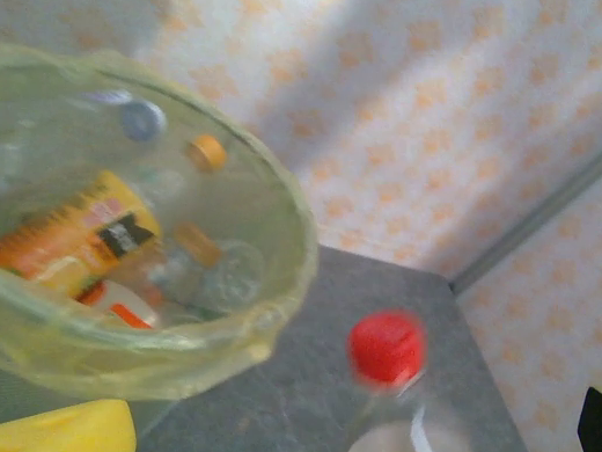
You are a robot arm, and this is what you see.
In the image, the sideways direction toward the round bag-lined bin near (126, 190) for the gripper is left.
In the image, the sideways direction away from the orange cap near (206, 152) for the gripper is right.
